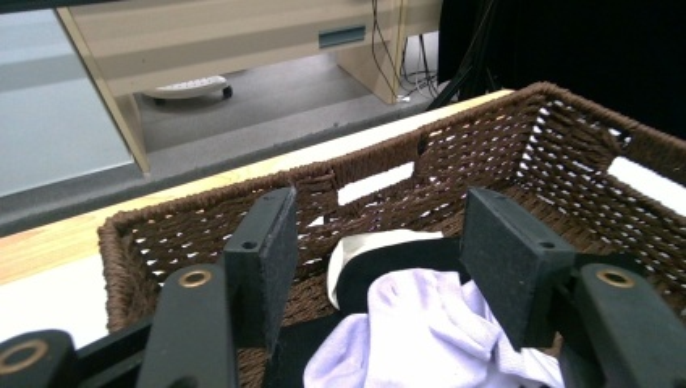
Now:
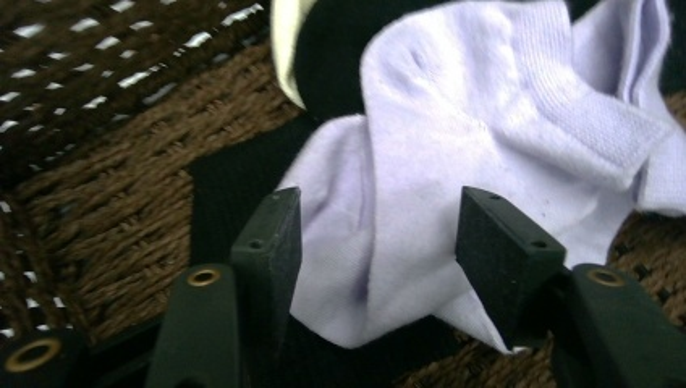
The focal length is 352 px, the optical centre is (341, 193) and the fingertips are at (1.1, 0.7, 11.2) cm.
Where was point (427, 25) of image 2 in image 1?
[400, 276]
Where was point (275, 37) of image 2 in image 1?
[329, 274]
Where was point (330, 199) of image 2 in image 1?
[346, 356]
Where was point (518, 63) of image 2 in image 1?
[439, 297]
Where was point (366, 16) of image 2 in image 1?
[372, 270]
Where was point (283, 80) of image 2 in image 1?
[330, 294]
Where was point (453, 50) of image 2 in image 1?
[411, 289]
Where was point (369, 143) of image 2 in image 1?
[369, 328]
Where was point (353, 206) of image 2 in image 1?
[358, 361]
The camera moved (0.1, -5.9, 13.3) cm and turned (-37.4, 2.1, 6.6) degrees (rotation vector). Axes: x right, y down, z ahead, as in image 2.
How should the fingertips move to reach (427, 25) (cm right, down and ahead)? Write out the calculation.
In image 1: (400, 276)
Lens distortion: small
With the camera's turn undone = (400, 276) rotated by (37.4, -2.1, -6.6) degrees = (386, 29)
Disparity in x = 386 - 427 = -41 px
Pixels from centre = 386 - 341 = 45 px
Depth = (focal length * move right - pixels from centre * move ahead) / disparity = (352 * 0.1 - 45 * 13.3) / (-41) = (35.2 - 598.5) / (-41) = -563.3 / (-41) = 13.7 cm
Right of the camera = (x - centre x) * depth / focal length = (427 - 341) * 13.7 / 352 = 3.3 cm
Down from the camera = (y - centre y) * depth / focal length = (25 - 193) * 13.7 / 352 = -6.5 cm
From the fingertips = (right, down, depth) - fingertips = (3.3, -6.5, 13.7) - (1.1, 0.7, 11.2) = (2.2, -7.2, 2.5) cm
Would the fingertips close on that exact spot? no
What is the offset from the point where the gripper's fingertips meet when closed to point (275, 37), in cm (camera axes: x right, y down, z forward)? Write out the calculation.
In image 1: (329, 274)
Lens distortion: small
With the camera's turn undone = (329, 274) rotated by (37.4, -2.1, -6.6) degrees = (310, 35)
Disparity in x = 310 - 275 = 35 px
Pixels from centre = 310 - 341 = -31 px
Depth = (focal length * move right - pixels from centre * move ahead) / disparity = (352 * 0.1 - (-31) * 13.3) / 35 = (35.2 - (-412.3)) / 35 = 447.5 / 35 = 12.8 cm
Right of the camera = (x - centre x) * depth / focal length = (275 - 341) * 12.8 / 352 = -2.4 cm
Down from the camera = (y - centre y) * depth / focal length = (37 - 193) * 12.8 / 352 = -5.7 cm
From the fingertips = (right, down, depth) - fingertips = (-2.4, -5.7, 12.8) - (1.1, 0.7, 11.2) = (-3.5, -6.4, 1.6) cm
Would the fingertips close on that exact spot? no
